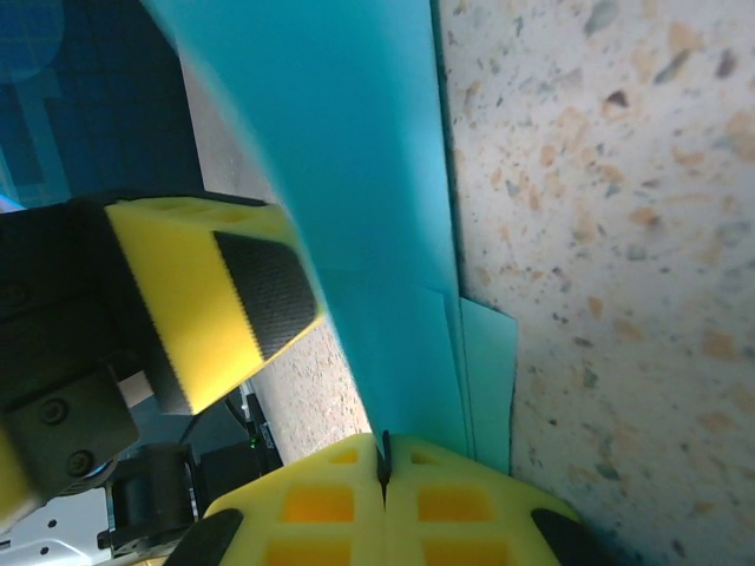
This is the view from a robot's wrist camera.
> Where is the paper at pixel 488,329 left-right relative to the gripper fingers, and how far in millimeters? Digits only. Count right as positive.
16
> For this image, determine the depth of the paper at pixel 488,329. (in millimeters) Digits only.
72
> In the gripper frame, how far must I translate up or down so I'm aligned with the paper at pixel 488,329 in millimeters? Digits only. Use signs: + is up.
35
